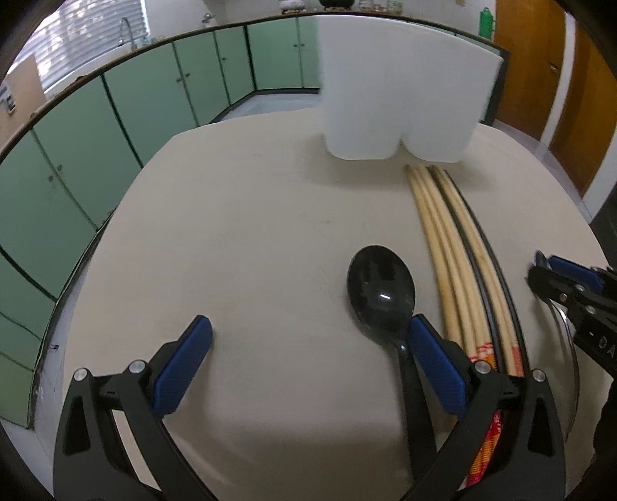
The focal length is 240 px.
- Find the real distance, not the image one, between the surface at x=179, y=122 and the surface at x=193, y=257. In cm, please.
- Just about 147.4 cm.
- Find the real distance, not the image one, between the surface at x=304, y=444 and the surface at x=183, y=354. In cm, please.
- Just about 6.2 cm.
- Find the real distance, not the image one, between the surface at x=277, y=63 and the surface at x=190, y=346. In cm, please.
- Just about 220.7 cm.
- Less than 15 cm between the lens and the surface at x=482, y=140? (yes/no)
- no
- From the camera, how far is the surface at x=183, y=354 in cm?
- Roughly 7.8 cm.
